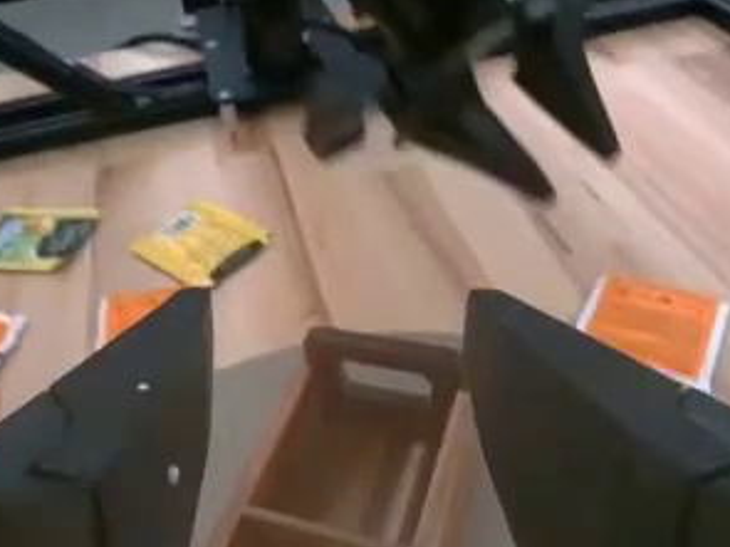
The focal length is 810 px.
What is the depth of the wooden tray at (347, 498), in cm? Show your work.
Physical size: about 7.9 cm
Edges: (255, 456), (444, 543)
Size in the image = sqrt((444 - 255)^2 + (543 - 456)^2) = 208 px
Distance from the camera = focal length * physical size / size in the image = 810 * 7.9 / 208 = 30.8 cm
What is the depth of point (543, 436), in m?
0.085
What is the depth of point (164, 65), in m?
0.752
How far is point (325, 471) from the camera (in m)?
0.353
